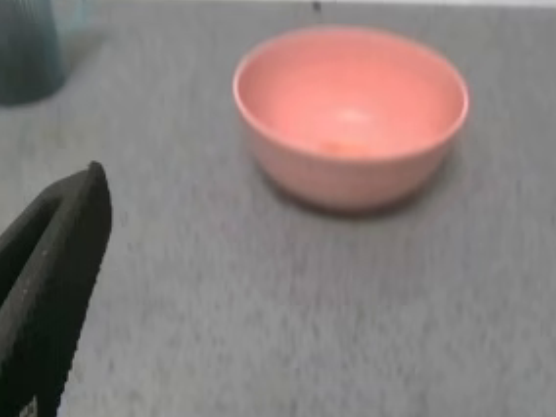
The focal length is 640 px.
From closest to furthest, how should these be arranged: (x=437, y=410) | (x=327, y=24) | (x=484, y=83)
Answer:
(x=437, y=410), (x=484, y=83), (x=327, y=24)

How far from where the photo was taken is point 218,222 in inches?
16.34

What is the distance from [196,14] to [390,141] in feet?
0.92

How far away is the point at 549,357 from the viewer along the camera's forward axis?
33.9 centimetres

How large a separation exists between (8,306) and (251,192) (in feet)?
1.15

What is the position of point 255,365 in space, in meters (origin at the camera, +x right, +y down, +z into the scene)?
(-0.012, 0.083, 0.334)

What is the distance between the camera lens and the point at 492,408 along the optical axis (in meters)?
0.32

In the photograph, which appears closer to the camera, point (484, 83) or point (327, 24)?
point (484, 83)

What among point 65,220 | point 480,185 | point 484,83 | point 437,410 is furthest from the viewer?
point 484,83

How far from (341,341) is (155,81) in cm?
30.0

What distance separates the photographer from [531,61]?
1.880 feet

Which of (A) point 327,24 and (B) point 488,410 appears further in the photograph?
(A) point 327,24

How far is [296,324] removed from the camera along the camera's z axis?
35.5cm

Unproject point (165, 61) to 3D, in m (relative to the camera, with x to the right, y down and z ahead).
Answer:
(-0.099, -0.129, 0.566)

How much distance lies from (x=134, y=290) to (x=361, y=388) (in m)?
0.14

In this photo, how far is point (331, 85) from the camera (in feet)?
1.54

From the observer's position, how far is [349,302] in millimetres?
366

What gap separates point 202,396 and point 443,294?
0.15 m

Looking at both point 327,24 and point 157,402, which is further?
point 327,24

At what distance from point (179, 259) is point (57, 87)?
0.22 meters

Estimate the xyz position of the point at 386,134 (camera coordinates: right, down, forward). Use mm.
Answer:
(78, -53, 458)

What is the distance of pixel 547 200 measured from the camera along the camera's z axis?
0.43m

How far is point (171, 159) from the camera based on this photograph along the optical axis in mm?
464
